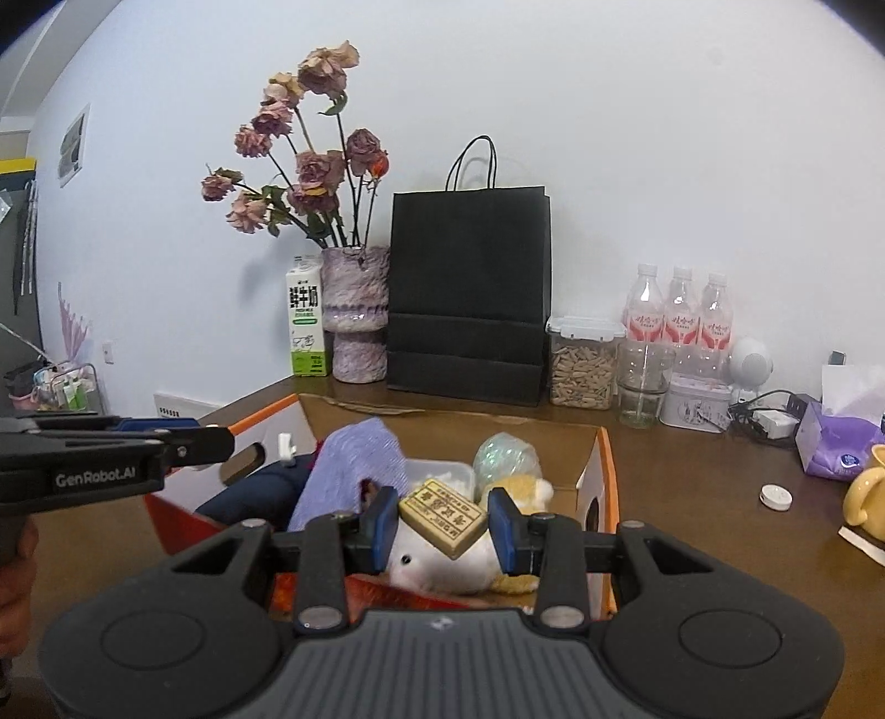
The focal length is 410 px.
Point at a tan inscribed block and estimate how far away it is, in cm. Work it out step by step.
Pixel: (443, 517)
Opposite edges: (424, 540), (461, 495)
Size in the image = sqrt((461 - 424)^2 + (540 - 495)^2) = 58 px
Real size ≈ 2.1 cm
Depth = focal length * real size / size in the image = 410 * 2.1 / 58 = 14.8 cm
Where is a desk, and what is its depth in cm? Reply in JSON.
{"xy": [719, 498], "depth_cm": 34.5}
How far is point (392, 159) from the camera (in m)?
0.67
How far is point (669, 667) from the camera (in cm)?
4.0
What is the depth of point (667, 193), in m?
0.53
